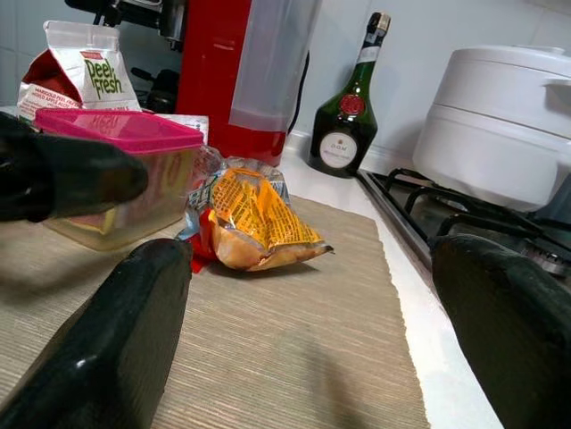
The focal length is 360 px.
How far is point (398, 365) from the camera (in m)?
0.176
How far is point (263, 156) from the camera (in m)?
0.471
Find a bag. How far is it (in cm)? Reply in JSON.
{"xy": [80, 73], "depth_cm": 23.9}
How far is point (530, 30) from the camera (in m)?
0.593
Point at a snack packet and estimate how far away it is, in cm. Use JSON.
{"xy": [244, 225], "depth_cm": 20.0}
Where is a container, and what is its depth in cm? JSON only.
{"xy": [165, 145], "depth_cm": 20.6}
